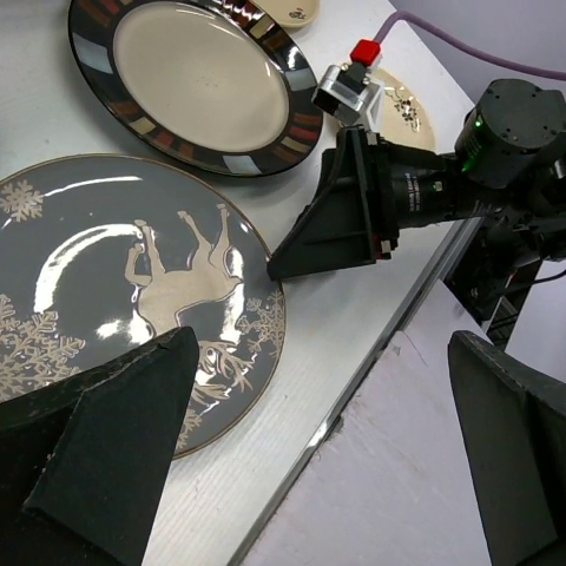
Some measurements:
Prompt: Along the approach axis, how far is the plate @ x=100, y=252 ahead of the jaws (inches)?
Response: 5.5 inches more.

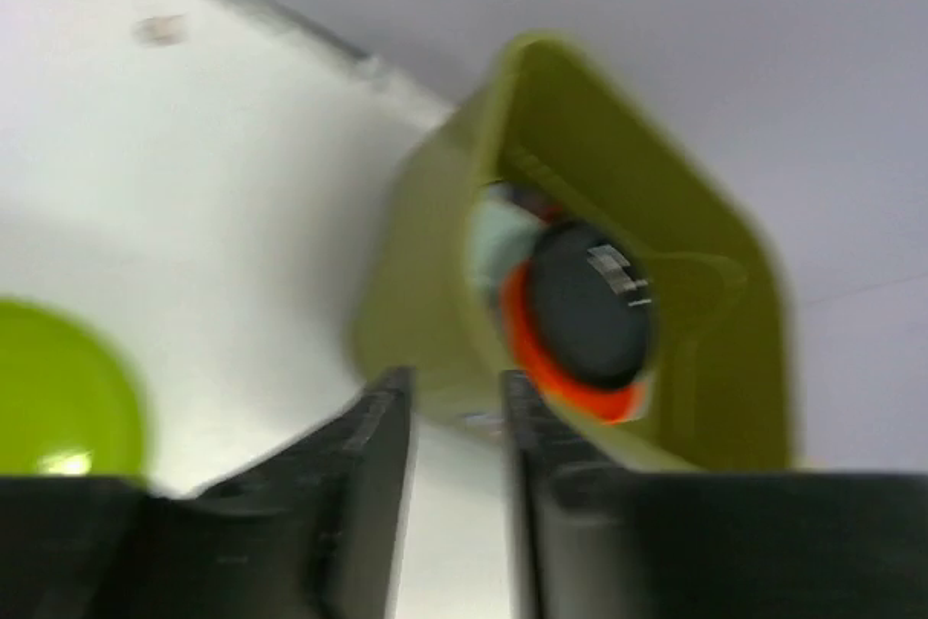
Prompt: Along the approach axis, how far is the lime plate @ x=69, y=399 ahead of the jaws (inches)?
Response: 3.3 inches more.

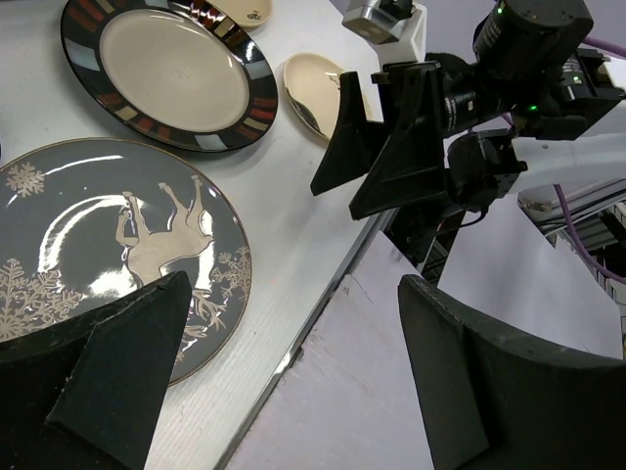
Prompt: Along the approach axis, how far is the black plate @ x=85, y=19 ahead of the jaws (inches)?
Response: 12.2 inches more.

